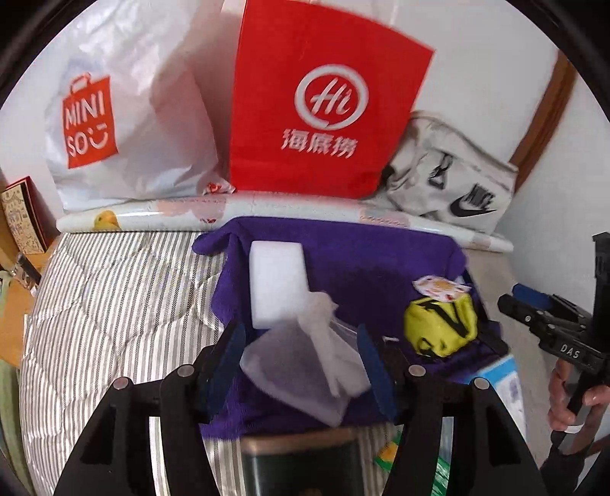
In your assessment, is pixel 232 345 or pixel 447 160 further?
pixel 447 160

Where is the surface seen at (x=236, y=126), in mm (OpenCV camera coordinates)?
(-79, -169, 241)

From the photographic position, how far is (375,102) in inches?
8.89

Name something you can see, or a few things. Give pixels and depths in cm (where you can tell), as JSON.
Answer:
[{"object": "mesh pouch", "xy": [305, 362]}, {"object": "yellow bag", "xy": [442, 327], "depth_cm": 22.0}]

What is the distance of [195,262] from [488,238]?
52.9 cm

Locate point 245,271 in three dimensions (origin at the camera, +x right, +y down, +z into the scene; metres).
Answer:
(-0.051, 0.005, 0.212)

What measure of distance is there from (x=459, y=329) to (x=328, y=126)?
0.965 feet

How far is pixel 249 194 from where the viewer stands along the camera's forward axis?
27.6 cm

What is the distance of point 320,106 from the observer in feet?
0.748

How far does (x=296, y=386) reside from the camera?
0.151 m

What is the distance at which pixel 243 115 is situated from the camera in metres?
0.229

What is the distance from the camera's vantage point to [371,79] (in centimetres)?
20.0

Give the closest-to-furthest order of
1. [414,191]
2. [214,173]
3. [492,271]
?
[214,173], [414,191], [492,271]

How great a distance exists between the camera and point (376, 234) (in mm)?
286

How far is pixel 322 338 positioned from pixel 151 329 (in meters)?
0.164

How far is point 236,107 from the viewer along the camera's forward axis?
0.720 feet

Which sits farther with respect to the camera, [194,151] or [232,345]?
[194,151]

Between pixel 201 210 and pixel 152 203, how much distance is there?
66 millimetres
